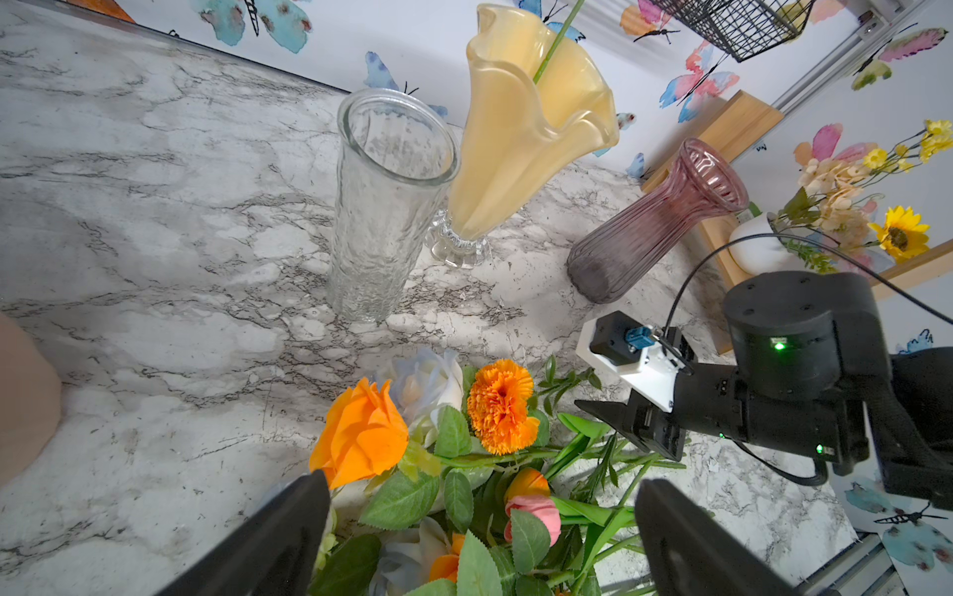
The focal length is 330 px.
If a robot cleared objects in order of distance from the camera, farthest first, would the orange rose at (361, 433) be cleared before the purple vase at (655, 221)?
no
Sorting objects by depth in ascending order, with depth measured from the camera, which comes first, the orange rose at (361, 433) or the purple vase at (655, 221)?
the orange rose
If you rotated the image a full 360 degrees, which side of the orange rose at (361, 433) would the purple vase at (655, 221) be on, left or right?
right
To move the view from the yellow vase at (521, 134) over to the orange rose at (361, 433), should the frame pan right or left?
left
